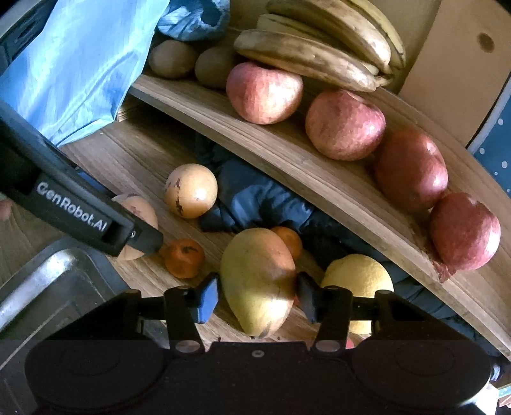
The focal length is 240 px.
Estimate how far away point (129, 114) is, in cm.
27.1
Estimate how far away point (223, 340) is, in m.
0.149
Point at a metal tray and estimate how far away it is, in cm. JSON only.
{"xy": [70, 278], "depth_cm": 13.9}
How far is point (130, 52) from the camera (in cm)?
17.7
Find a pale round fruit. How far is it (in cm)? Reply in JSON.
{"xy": [190, 186], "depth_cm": 18.0}
